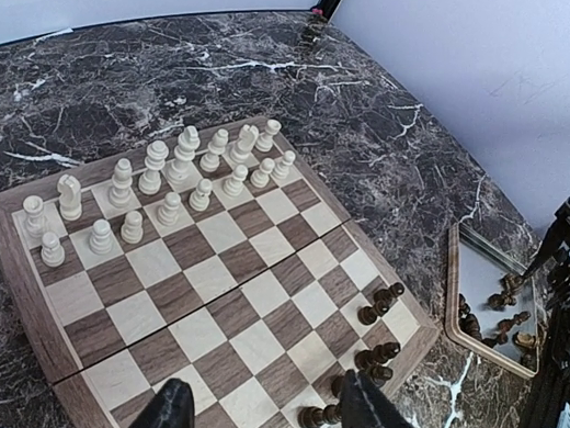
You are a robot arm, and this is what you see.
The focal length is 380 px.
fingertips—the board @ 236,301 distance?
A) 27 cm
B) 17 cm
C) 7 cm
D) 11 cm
B

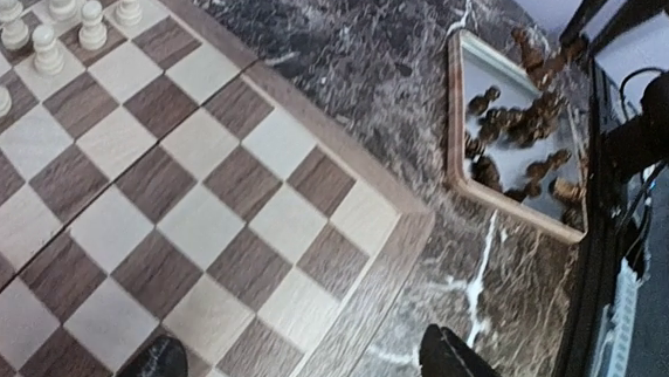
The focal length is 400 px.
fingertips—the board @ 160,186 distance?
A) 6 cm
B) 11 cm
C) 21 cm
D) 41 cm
B

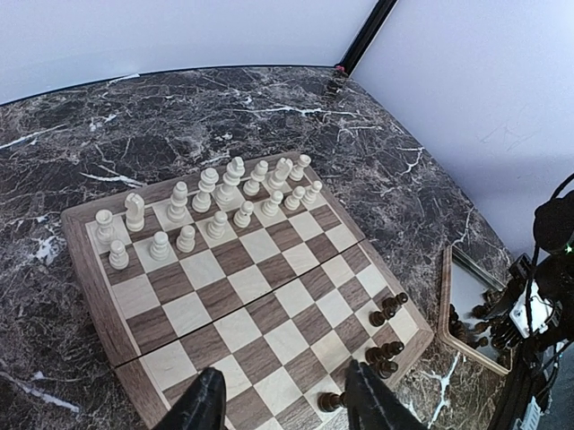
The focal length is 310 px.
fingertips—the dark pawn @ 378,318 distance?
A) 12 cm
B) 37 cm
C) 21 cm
C

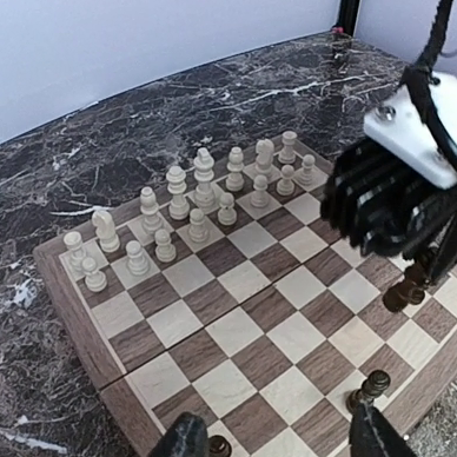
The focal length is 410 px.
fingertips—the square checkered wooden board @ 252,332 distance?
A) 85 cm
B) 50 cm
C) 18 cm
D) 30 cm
C

